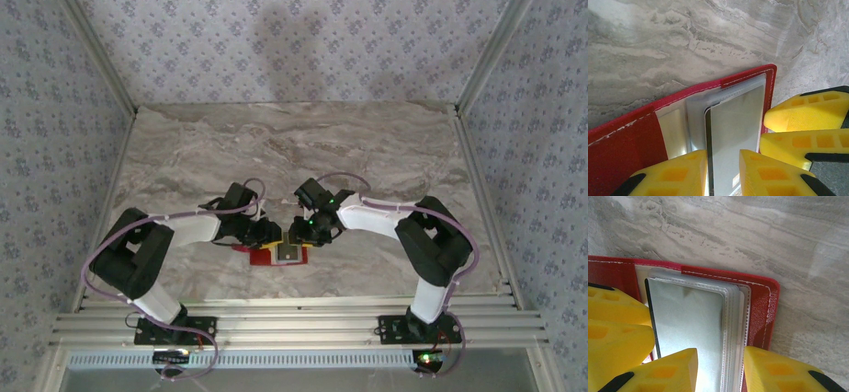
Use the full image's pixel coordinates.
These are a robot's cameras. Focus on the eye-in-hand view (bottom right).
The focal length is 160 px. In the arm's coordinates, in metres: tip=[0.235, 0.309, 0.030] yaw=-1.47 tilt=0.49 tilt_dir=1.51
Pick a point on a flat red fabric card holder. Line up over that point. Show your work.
Flat red fabric card holder: pixel (764, 303)
Where the gripper would land: (721, 353)
Error right in the picture ≈ 0.021 m
Error up in the picture ≈ 0.034 m
Picture right, in the arm's axes = (cos(yaw), sin(yaw)) = (cos(-1.47), sin(-1.47)) = (0.101, -0.995)
Picture up, in the arm's axes = (-sin(yaw), cos(yaw)) = (0.995, 0.101)
Move = error right · picture right + error up · picture up = 0.021 · (0.101, -0.995) + 0.034 · (0.995, 0.101) = (0.036, -0.017) m
Goal = tip + move = (0.235, 0.309) + (0.036, -0.017) = (0.271, 0.292) m
Distance to move = √(0.036² + (-0.017)²) = 0.040 m
Lined up before moving (within 0.02 m)? 0.040 ≥ 0.02, so no
